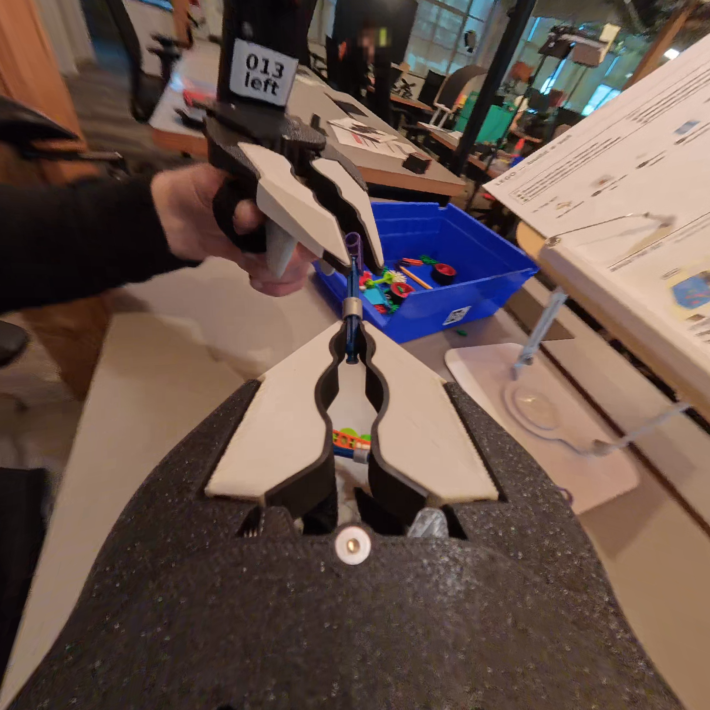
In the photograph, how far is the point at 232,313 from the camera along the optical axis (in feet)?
1.232

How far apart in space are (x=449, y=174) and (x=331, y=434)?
1.002 metres

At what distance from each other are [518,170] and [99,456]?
1.775ft

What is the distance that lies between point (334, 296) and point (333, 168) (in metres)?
0.254

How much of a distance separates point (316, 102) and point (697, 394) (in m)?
1.442

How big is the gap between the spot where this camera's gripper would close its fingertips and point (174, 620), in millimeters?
125

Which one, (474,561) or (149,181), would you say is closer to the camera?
(474,561)

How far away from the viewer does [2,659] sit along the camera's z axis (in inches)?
7.96

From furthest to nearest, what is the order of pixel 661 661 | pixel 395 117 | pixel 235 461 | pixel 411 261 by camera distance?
pixel 395 117 > pixel 411 261 > pixel 661 661 > pixel 235 461

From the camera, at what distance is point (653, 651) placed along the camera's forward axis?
0.776ft

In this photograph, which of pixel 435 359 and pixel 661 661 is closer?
pixel 661 661

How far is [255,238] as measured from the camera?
0.612 feet

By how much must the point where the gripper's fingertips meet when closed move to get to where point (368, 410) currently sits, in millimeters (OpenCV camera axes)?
(15, 75, 173)

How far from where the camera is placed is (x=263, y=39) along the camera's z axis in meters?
0.176

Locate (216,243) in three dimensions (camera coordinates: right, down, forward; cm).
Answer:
(-12.0, -9.7, 25.9)

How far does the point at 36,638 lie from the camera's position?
167 mm

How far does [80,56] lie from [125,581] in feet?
20.820

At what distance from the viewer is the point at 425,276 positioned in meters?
0.552

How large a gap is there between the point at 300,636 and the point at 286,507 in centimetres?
2.6

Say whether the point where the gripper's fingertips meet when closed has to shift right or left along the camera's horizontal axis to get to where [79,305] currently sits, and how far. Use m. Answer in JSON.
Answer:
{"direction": "left", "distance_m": 0.608}

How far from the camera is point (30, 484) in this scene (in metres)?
0.273

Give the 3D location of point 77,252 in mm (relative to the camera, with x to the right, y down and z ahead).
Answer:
(-247, -92, 265)

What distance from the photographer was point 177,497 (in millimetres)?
62

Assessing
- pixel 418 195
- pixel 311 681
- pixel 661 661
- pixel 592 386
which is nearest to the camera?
pixel 311 681

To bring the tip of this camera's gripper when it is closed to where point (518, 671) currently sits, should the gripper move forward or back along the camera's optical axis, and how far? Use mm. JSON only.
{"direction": "back", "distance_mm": 114}

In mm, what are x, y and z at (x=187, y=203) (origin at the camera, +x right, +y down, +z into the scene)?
(-136, -123, 241)

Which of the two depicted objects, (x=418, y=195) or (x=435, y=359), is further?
(x=418, y=195)
